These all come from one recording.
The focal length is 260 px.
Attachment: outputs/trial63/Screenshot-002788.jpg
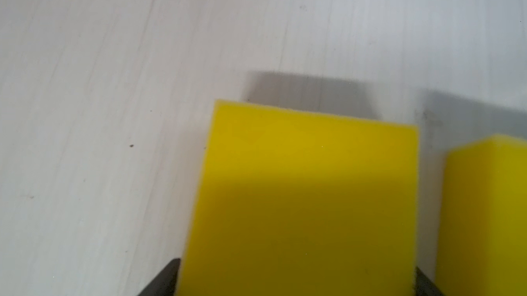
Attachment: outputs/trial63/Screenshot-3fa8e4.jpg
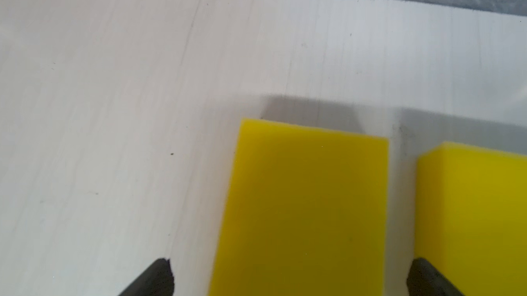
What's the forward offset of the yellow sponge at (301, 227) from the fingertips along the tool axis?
Moving straight along its axis, the tool tip reaches the level of the yellow sponge at (301, 227) after 2 centimetres.
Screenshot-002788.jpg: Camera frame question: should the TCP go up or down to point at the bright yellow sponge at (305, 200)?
In the wrist camera image, pointing straight at the bright yellow sponge at (305, 200) requires the gripper to move up.
